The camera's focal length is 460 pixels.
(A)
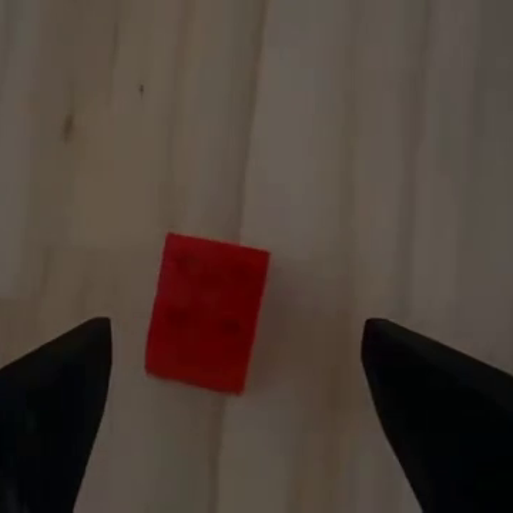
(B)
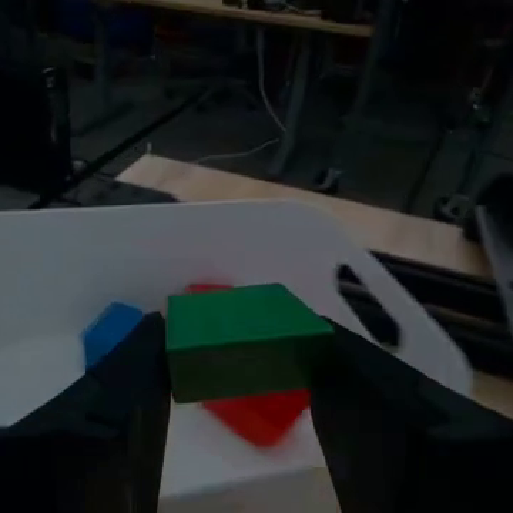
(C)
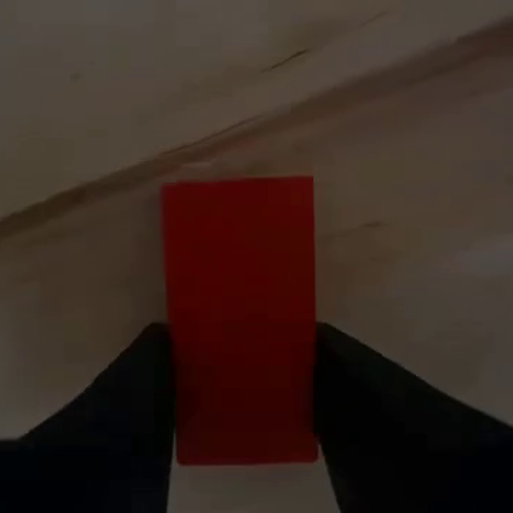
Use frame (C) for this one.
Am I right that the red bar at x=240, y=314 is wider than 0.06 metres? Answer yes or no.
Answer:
No
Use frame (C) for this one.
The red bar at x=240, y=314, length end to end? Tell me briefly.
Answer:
close to 0.056 metres
